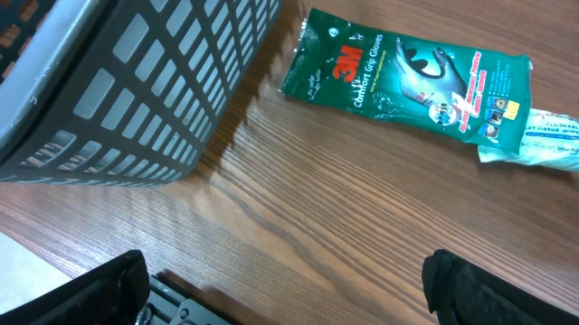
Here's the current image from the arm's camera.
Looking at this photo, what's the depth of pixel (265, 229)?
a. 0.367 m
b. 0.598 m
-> a
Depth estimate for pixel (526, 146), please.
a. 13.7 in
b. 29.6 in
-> a
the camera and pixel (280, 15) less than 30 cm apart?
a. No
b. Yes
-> a
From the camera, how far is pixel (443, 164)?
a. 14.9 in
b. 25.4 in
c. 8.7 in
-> a
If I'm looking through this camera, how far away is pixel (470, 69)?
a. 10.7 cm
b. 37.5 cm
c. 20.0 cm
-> b
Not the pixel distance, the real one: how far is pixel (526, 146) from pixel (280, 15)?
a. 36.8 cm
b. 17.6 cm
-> a
